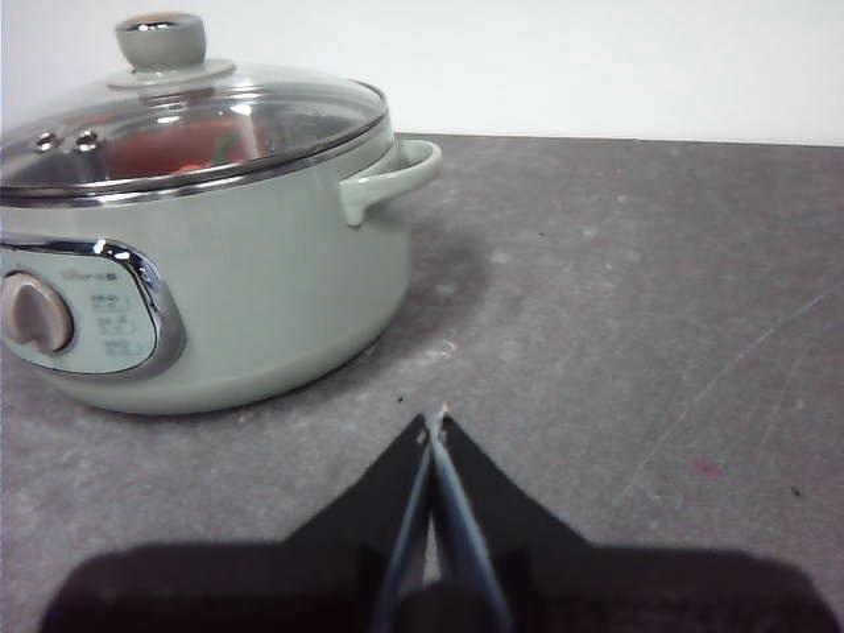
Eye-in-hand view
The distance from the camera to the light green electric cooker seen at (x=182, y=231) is 26.2 centimetres.
